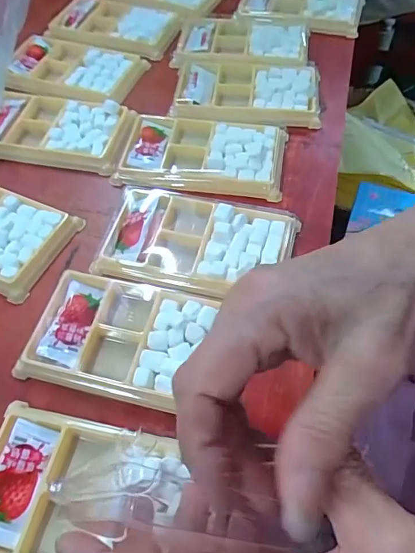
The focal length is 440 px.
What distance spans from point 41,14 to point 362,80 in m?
1.20

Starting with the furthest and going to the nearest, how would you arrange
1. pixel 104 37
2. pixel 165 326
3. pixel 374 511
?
pixel 104 37 > pixel 165 326 > pixel 374 511

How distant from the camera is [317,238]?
331 millimetres

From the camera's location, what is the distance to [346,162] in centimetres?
82.6

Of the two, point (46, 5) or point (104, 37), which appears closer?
point (104, 37)

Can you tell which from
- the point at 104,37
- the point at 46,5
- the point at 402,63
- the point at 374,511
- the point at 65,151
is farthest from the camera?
the point at 402,63

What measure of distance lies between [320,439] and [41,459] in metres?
0.17

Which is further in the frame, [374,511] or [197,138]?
[197,138]

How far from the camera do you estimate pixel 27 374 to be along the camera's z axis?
0.902 feet

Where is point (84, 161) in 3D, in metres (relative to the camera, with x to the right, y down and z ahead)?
(-0.103, -0.096, 0.368)

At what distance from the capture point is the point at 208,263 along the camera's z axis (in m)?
0.30

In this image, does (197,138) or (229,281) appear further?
(197,138)

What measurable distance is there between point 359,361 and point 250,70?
0.36m

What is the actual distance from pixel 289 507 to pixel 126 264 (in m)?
0.21

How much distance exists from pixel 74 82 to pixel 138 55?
7.7 centimetres

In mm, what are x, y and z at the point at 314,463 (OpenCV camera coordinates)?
(34, 59, 140)

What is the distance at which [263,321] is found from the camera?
14.5 centimetres

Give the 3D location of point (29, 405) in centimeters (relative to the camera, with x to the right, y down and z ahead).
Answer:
(-10.7, 7.7, 26.6)

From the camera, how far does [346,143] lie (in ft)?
2.68

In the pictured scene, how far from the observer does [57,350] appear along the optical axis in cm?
27.6

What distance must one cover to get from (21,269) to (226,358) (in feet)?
0.70

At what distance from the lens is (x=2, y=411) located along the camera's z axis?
26.5 centimetres

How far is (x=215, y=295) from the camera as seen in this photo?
0.30 meters
